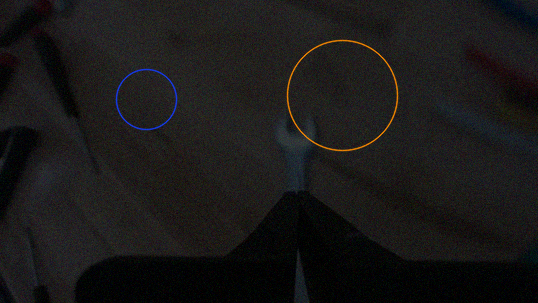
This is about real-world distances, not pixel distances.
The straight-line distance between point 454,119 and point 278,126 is 8.8 centimeters.
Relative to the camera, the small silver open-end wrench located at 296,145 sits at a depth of 15.5 centimeters.
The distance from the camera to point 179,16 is 20.3 centimeters.
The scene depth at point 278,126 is 16.2 centimeters.
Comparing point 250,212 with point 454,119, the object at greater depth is point 250,212.
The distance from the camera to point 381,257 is 5.7 centimeters.
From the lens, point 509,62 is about 11.6 centimeters away.
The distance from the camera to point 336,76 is 14.8 centimeters.
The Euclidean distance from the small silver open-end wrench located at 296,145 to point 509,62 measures 10.3 centimeters.
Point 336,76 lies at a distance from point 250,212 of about 9.3 centimeters.
